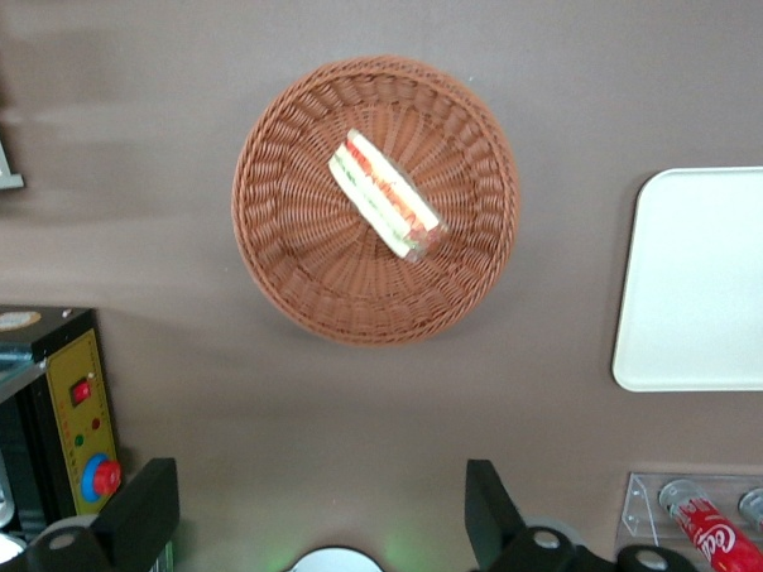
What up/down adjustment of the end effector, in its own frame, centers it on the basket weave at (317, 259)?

Up by 4.3 centimeters

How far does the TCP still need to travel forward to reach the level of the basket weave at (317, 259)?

41.3 centimeters

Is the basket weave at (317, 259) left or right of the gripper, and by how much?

Left by 3.7 centimeters

